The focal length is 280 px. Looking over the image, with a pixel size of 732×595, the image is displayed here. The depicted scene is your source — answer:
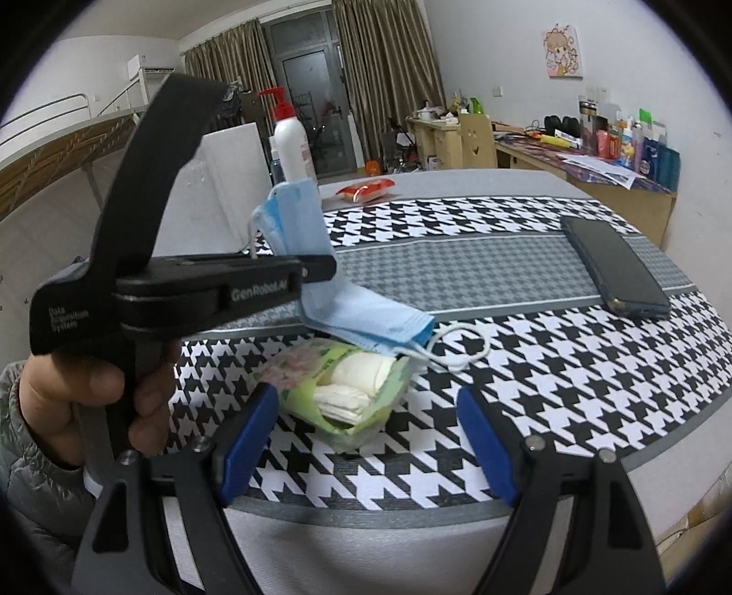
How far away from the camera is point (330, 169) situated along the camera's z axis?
3.61 m

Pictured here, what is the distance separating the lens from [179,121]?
61mm

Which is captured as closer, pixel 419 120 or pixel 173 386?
pixel 173 386

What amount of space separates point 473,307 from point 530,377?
0.07m

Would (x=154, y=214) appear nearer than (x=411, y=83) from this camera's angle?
Yes

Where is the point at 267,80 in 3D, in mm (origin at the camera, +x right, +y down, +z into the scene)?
(-1287, -3034, 2562)

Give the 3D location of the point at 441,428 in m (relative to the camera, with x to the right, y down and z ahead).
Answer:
(0.037, 0.057, 0.127)

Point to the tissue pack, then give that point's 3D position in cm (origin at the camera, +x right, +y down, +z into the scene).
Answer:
(348,390), at (-0.8, 3.4, 12.1)

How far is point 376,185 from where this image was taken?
0.36m

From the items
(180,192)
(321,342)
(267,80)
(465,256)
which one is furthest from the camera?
(267,80)

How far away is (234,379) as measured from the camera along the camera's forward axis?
0.566ft

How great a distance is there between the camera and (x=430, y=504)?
9.9cm

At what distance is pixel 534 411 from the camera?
121mm

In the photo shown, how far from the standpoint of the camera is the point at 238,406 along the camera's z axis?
0.15 metres

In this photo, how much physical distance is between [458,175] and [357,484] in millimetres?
493

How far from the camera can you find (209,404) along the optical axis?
158 mm

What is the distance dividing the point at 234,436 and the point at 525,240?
0.942 ft

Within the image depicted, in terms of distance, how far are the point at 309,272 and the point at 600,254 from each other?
25.6 centimetres

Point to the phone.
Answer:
[612,265]
